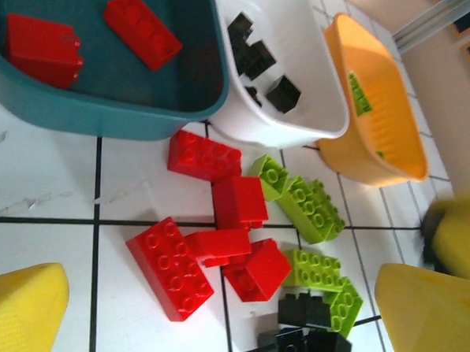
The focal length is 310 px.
**In the picture, would the teal tray located at (x=148, y=115) be moved right or left to get to the lime eight-stud brick located at (x=315, y=271)?**
right

**To get the lime eight-stud brick located at (x=315, y=271) over to the teal tray located at (x=148, y=115), would it have to move closer to the camera or farther from the camera?**
closer

**In screen terms, is the lime eight-stud brick located at (x=315, y=271) up or down from the teal tray located at (x=148, y=115)?**
down

